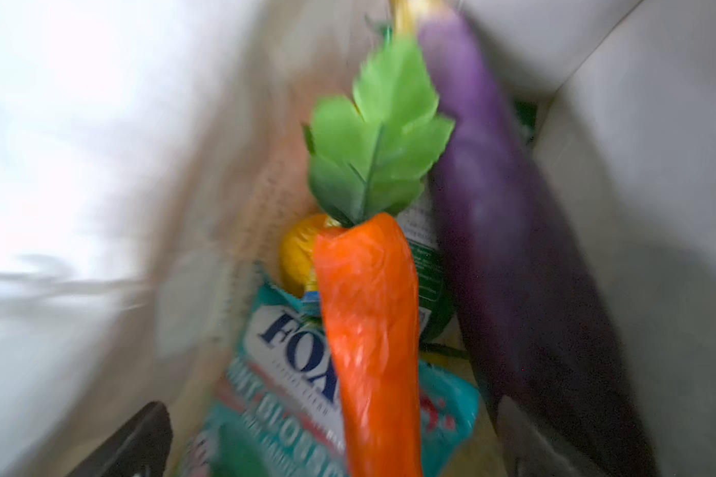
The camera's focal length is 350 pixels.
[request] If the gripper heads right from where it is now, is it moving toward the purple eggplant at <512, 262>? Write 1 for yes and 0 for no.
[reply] 1
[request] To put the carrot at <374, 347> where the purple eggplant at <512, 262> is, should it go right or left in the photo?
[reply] right
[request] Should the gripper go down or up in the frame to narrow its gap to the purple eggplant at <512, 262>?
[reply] up
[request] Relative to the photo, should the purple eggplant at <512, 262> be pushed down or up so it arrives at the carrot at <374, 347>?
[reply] down
